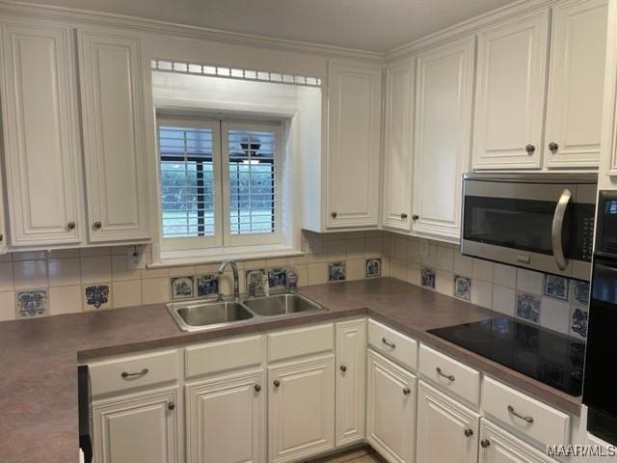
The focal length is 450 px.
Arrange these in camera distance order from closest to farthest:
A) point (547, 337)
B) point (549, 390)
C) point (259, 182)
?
1. point (549, 390)
2. point (547, 337)
3. point (259, 182)

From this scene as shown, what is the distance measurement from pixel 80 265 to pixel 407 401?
1.78 metres

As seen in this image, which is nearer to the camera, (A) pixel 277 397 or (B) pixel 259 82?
(A) pixel 277 397

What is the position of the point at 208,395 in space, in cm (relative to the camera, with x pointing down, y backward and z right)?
(77, -213, -47)

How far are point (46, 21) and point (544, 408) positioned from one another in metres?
2.48

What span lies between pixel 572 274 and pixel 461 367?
1.90 ft

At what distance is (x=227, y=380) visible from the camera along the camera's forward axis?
216 centimetres

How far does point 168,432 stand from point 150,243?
3.06ft

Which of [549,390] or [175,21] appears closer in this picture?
[549,390]

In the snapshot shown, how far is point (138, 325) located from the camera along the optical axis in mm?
2137

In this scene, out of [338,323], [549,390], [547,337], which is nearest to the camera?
[549,390]

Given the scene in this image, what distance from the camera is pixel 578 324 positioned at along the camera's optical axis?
1980mm

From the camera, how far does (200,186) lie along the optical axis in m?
2.71

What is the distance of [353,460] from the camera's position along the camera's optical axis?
2539mm

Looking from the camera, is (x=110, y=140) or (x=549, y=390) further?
(x=110, y=140)

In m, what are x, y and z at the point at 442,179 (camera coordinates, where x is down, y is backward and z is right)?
(-0.26, -2.30, 0.68)

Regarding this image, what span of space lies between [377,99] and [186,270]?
1.50 meters

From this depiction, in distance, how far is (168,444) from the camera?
80.7 inches

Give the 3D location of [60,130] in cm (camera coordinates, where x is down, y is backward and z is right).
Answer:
(-45, -201, -110)

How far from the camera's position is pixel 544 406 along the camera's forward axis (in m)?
1.55

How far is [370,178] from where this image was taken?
2.75 metres

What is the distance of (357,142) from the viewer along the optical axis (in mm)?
2682

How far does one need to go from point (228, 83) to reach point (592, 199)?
1.97 metres
